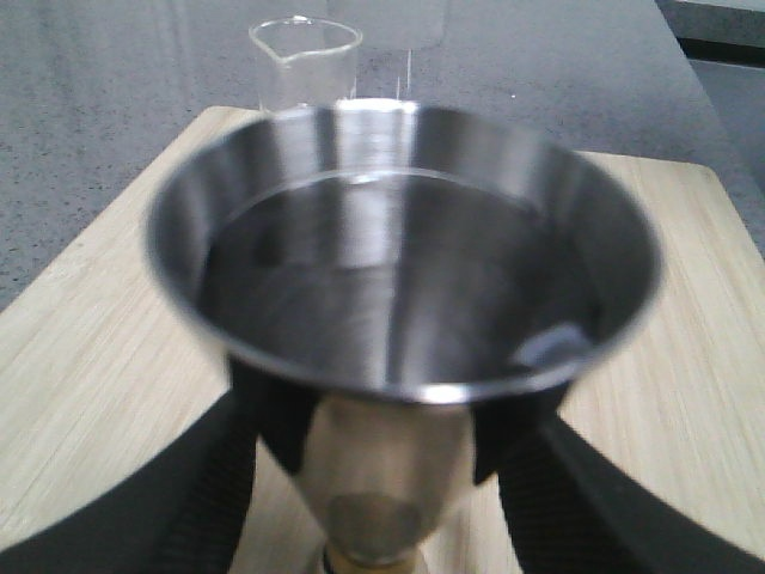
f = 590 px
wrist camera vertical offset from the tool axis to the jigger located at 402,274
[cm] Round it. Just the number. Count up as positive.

4

